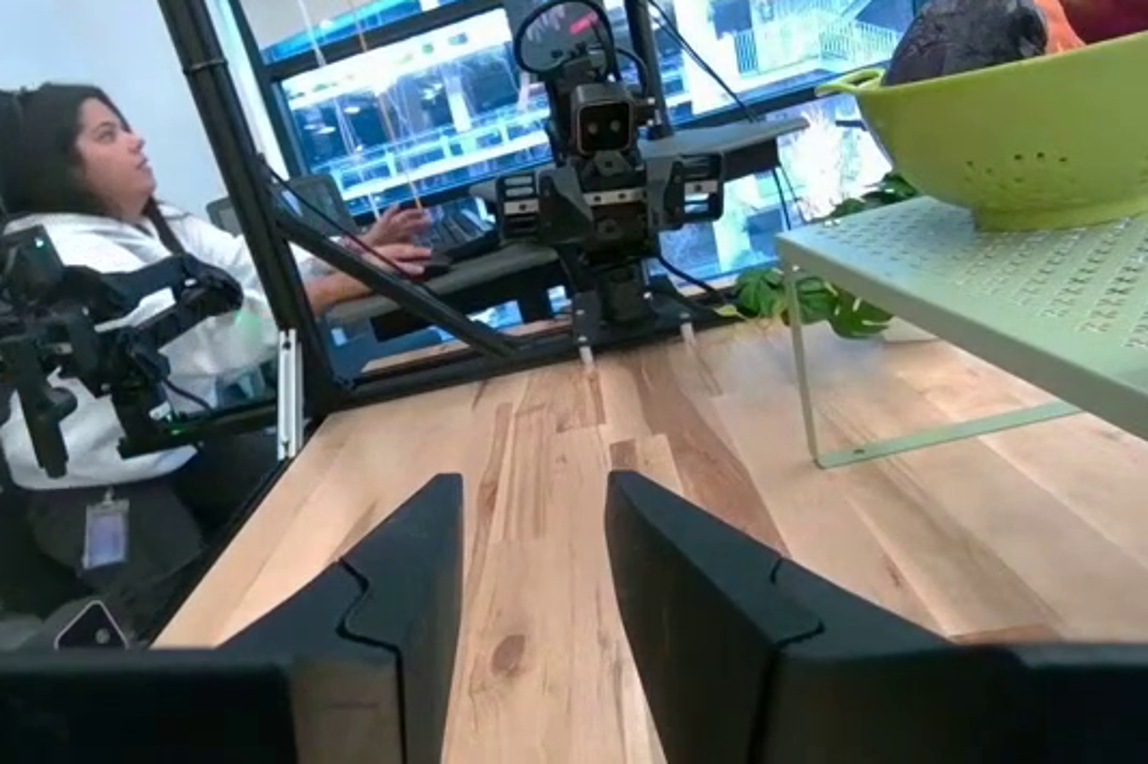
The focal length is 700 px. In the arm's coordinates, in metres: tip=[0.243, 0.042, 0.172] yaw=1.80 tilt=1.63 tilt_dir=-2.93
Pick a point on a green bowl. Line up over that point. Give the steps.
Green bowl: pixel (1017, 138)
Where the gripper would land: below the image
Offset right in the image ≈ 0.197 m
Offset up in the image ≈ 0.171 m
Image right, in the arm's axes = (cos(yaw), sin(yaw)) = (cos(1.80), sin(1.80)) = (-0.227, 0.974)
Image up, in the arm's axes = (-sin(yaw), cos(yaw)) = (-0.974, -0.227)
Move = offset right · image right + offset up · image up = 0.197 · (-0.227, 0.974) + 0.171 · (-0.974, -0.227) = (-0.211, 0.153) m
New position = tip + move = (0.243, 0.042) + (-0.211, 0.153) = (0.032, 0.195) m
Distance to move = √((-0.211)² + 0.153²) = 0.261 m
Already lined up (within 0.02 m)? 0.261 ≥ 0.02, so no
